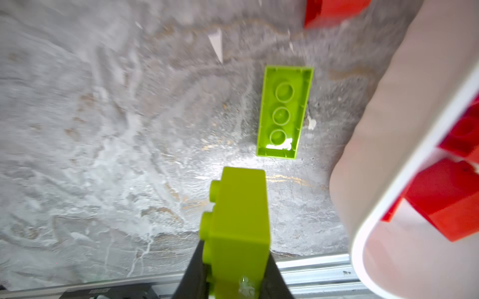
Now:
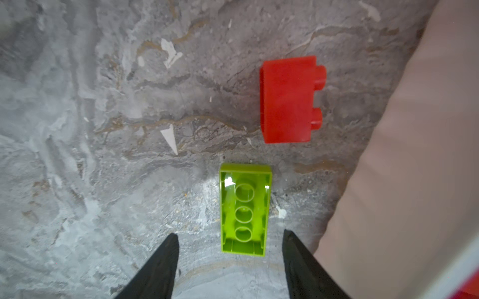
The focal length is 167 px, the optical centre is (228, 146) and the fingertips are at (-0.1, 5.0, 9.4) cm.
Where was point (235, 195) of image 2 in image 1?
[276, 95]
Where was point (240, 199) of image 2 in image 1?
[280, 100]
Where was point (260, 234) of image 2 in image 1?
[293, 137]
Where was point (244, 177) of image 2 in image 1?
[286, 76]
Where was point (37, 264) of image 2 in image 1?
[73, 187]
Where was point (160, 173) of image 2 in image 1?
[203, 83]
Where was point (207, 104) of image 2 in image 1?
[256, 6]
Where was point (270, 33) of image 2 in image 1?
out of view
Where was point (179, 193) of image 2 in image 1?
[219, 104]
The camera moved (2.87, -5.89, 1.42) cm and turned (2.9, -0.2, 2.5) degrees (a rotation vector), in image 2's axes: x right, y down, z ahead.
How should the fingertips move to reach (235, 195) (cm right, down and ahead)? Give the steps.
In image 1: (276, 95)
Lens distortion: small
With the camera's turn undone = (276, 95) rotated by (-2.9, 0.2, -2.5) degrees = (274, 102)
Disparity in y = 102 − 195 = -93 px
Pixels from centre = 102 − 146 = -44 px
Depth = (focal length × move down − pixels from centre × move ahead) ÷ disparity = (167 × (-5.89) − (-44) × 1.42) ÷ (-93) = (-983.63 − (-62.48)) ÷ (-93) = -921.15 ÷ (-93) = 9.9 cm
Right of the camera ≈ 0.4 cm
Down from the camera ≈ 2.7 cm
From the fingertips = (right, down, depth) − fingertips = (0.4, 2.7, 9.9) − (-0.1, 5.0, 9.4) = (0.5, -2.3, 0.5) cm
Would the fingertips close on that exact spot? no
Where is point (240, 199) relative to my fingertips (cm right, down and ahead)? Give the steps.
In image 1: (280, 100)
Lens distortion: small
With the camera's turn undone = (280, 100) rotated by (-2.9, 0.2, -2.5) degrees = (278, 107)
Disparity in y = 107 − 199 = -92 px
Pixels from centre = 107 − 146 = -39 px
Depth = (focal length × move down − pixels from centre × move ahead) ÷ disparity = (167 × (-5.89) − (-39) × 1.42) ÷ (-92) = (-983.63 − (-55.38)) ÷ (-92) = -928.25 ÷ (-92) = 10.1 cm
Right of the camera ≈ 0.7 cm
Down from the camera ≈ 3.0 cm
From the fingertips = (right, down, depth) − fingertips = (0.7, 3.0, 10.1) − (-0.1, 5.0, 9.4) = (0.8, -2.0, 0.7) cm
Would the fingertips close on that exact spot? maybe
